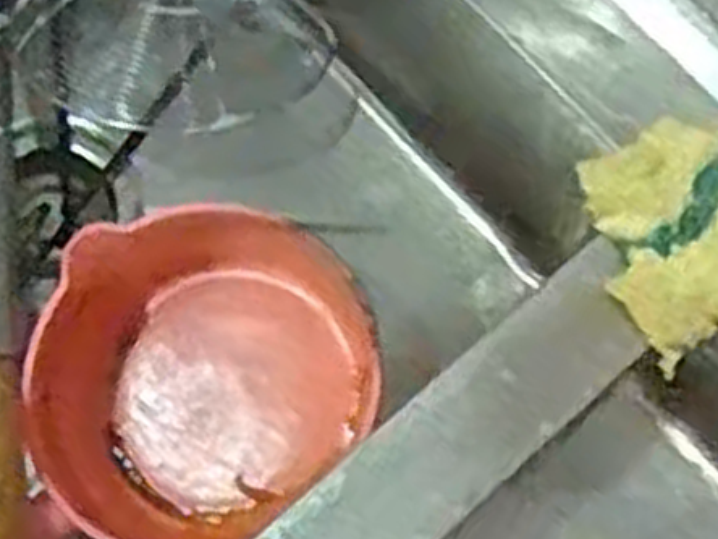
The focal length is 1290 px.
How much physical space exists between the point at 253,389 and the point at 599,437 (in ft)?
0.649

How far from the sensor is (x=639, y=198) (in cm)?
60.1

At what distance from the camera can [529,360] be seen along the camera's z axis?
0.577m

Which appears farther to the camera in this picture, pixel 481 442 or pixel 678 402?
pixel 678 402

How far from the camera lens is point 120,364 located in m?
0.728

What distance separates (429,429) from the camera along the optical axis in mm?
566

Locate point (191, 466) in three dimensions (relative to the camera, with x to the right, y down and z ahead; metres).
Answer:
(-0.096, 0.113, 0.740)

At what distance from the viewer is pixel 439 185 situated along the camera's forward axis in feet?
2.497

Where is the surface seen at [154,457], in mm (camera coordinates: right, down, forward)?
(-115, 106, 727)

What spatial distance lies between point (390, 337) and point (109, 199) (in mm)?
191

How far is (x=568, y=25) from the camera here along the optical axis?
63.1cm

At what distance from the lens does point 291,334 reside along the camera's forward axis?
0.745 metres

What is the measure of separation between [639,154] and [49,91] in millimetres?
363

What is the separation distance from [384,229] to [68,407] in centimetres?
20.5

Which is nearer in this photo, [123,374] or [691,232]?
[691,232]

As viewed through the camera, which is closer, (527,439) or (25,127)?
(527,439)

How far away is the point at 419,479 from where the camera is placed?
55.9 centimetres

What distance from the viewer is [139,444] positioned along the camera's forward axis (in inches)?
28.62

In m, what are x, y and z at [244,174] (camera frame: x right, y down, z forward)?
(-0.070, -0.059, 0.791)

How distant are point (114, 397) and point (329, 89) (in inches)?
8.91

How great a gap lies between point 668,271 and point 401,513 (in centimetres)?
16.1
